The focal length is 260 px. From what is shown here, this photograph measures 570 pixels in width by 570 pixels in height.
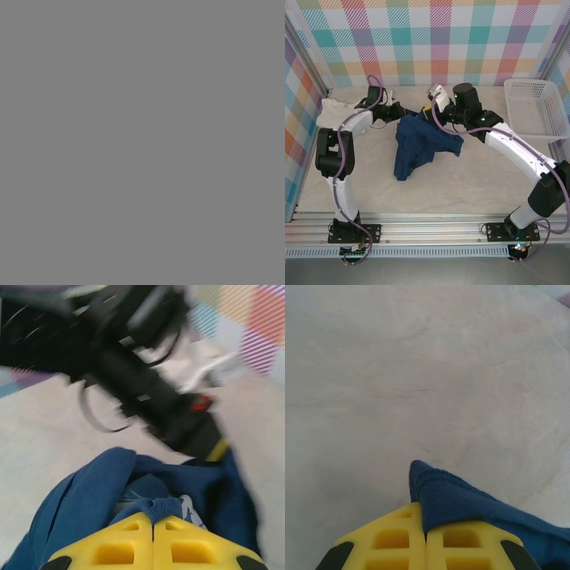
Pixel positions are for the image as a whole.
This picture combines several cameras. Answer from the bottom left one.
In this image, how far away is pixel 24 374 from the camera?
65.3cm

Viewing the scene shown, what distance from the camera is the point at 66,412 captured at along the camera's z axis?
0.549m

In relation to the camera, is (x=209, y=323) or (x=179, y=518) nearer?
(x=179, y=518)

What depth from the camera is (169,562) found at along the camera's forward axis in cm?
6.0

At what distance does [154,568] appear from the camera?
2.31 inches

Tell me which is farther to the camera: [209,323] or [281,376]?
[209,323]

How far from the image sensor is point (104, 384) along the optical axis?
255 mm

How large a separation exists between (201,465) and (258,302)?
1.285ft

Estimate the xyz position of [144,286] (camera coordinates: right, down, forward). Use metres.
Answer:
(0.001, -0.113, 0.210)

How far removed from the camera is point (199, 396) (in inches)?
10.35

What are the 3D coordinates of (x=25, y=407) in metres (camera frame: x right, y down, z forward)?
(-0.251, -0.042, 0.569)

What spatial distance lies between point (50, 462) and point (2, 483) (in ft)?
0.276

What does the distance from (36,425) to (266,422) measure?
17.62 inches

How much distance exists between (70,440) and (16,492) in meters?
0.127

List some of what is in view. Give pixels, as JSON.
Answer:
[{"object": "small white label", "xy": [191, 509]}]

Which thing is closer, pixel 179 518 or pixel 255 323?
pixel 179 518

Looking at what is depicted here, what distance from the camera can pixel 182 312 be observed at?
0.744ft

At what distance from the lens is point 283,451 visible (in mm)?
444
